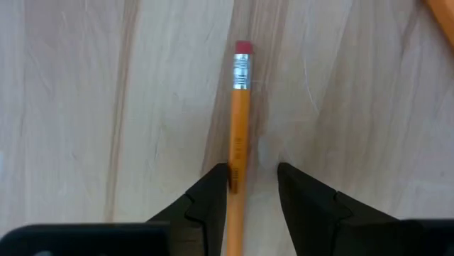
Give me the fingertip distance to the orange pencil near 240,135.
roughly 21 millimeters
